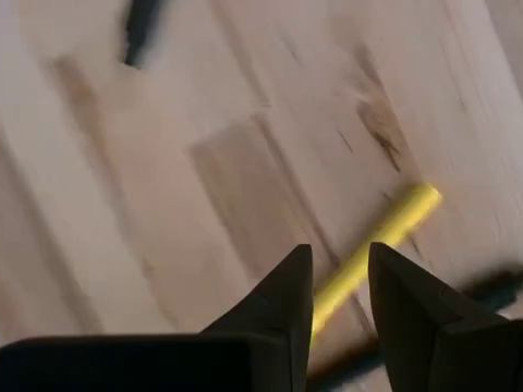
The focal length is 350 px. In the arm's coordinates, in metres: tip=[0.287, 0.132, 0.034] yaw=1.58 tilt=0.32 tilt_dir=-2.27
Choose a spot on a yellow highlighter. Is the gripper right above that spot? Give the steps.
Yellow highlighter: pixel (421, 201)
Where the gripper would land: (354, 225)
Error right in the image ≈ 0.026 m
Error up in the image ≈ 0.012 m
Image right, in the arm's axes = (cos(yaw), sin(yaw)) = (cos(1.58), sin(1.58)) = (-0.009, 1.000)
Image up, in the arm's axes = (-sin(yaw), cos(yaw)) = (-1.000, -0.009)
Move = error right × image right + error up × image up = 0.026 × (-0.009, 1.000) + 0.012 × (-1.000, -0.009) = (-0.012, 0.026) m
New position = tip + move = (0.287, 0.132) + (-0.012, 0.026) = (0.275, 0.158) m
Length of the move = √((-0.012)² + 0.026²) = 0.029 m
Lined up (within 0.02 m)? 0.029 ≥ 0.02, so no
